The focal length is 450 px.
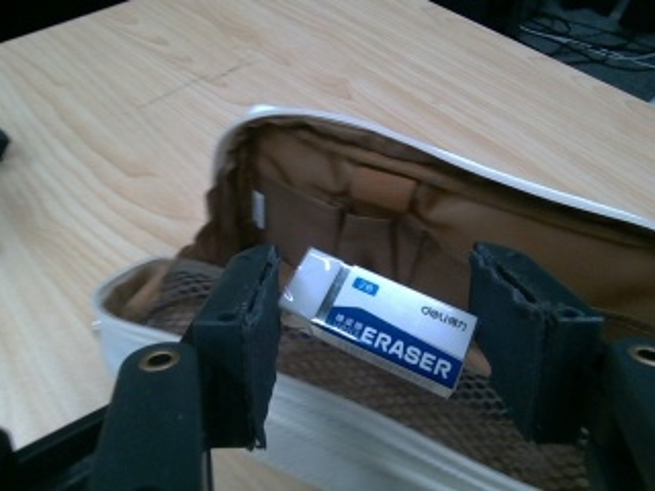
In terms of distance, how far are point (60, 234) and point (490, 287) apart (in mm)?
259

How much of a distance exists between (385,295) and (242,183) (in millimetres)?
142

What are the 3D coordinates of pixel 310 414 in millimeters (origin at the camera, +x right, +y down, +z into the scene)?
(-5, 49, 129)

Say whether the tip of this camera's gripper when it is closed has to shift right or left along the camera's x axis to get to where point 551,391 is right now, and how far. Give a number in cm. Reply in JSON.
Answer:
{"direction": "right", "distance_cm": 2.5}

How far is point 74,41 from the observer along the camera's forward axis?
383mm

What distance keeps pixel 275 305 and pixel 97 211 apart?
0.23 m

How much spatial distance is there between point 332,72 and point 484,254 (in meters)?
0.32

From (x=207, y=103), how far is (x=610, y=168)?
0.30 m

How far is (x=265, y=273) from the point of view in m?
0.09

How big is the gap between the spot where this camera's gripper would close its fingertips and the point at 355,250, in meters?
0.10

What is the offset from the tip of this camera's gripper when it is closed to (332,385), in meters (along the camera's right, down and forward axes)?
(-0.010, 0.036, 0.022)

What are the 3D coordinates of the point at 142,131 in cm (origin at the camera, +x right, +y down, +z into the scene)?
(-13.2, -8.1, 32.0)

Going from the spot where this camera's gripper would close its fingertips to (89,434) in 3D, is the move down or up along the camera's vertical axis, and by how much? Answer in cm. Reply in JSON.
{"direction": "down", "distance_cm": 2.1}

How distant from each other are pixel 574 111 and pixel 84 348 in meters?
0.38

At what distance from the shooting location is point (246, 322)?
0.232 ft

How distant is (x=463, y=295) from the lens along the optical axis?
0.653ft

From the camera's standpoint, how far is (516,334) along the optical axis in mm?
78

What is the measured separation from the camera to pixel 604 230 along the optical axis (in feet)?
0.51

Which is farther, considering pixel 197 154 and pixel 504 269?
pixel 197 154

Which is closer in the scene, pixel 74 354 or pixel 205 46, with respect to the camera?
pixel 74 354

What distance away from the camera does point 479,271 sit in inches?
3.70

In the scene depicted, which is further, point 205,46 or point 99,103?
point 205,46

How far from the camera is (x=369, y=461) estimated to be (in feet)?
0.42

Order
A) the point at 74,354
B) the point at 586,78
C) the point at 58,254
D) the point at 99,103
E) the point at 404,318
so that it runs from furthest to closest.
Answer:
the point at 586,78 → the point at 99,103 → the point at 58,254 → the point at 74,354 → the point at 404,318

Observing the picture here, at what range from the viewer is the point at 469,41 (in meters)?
0.41

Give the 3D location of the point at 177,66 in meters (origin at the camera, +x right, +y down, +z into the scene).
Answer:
(-0.124, -0.148, 0.368)

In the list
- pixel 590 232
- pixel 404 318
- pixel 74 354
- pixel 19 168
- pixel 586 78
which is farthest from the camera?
pixel 586 78
